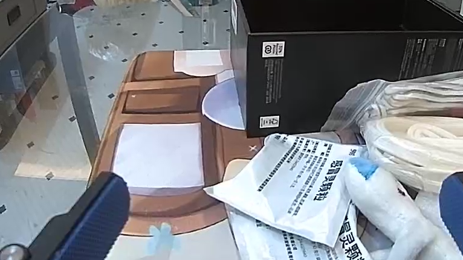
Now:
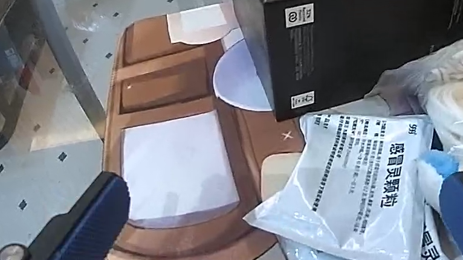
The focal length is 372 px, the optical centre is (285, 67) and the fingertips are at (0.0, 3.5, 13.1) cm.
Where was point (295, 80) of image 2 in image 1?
[265, 103]
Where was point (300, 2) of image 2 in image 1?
[275, 39]
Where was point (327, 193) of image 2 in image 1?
[272, 182]
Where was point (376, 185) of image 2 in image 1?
[313, 185]
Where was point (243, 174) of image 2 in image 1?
[211, 169]
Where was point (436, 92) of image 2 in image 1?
[373, 122]
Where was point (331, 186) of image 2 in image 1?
[277, 179]
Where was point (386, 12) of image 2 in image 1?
[343, 59]
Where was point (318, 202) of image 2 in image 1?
[263, 186]
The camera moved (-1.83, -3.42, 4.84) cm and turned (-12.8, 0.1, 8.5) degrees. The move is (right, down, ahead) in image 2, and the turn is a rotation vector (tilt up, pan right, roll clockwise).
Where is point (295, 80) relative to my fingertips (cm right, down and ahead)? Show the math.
In image 1: (265, 103)
Lens distortion: small
Without the rotation = (265, 103) rotated by (12.8, -0.1, -8.5) degrees = (264, 22)
Shift in y = 22 - 80 = -58 px
Pixels from centre = 22 - 67 = -45 px
Depth = (focal length · move down - pixels from centre · move ahead) / shift = (372 · (-3.42) - (-45) · 4.84) / (-58) = (-1272.24 - (-217.8)) / (-58) = -1054.44 / (-58) = 18.2 cm
Right of the camera = (x - centre x) · depth / focal length = (295 - 285) · 18.2 / 372 = 0.5 cm
Down from the camera = (y - centre y) · depth / focal length = (80 - 67) · 18.2 / 372 = 0.6 cm
From the fingertips = (right, down, depth) - fingertips = (0.5, 0.6, 18.2) - (0.0, 3.5, 13.1) = (0.5, -2.9, 5.1) cm
Is that point where the fingertips would close? no
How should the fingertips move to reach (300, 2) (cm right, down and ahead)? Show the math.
In image 1: (275, 39)
Lens distortion: small
Without the rotation = (275, 39) rotated by (12.8, -0.1, -8.5) degrees = (263, -45)
Shift in y = -45 - 2 = -47 px
Pixels from centre = -45 - 67 = -112 px
Depth = (focal length · move down - pixels from centre · move ahead) / shift = (372 · (-3.42) - (-112) · 4.84) / (-47) = (-1272.24 - (-542.08)) / (-47) = -730.16 / (-47) = 15.5 cm
Right of the camera = (x - centre x) · depth / focal length = (300 - 285) · 15.5 / 372 = 0.6 cm
Down from the camera = (y - centre y) · depth / focal length = (2 - 67) · 15.5 / 372 = -2.7 cm
From the fingertips = (right, down, depth) - fingertips = (0.6, -2.7, 15.5) - (0.0, 3.5, 13.1) = (0.6, -6.2, 2.4) cm
Is that point where the fingertips would close? no
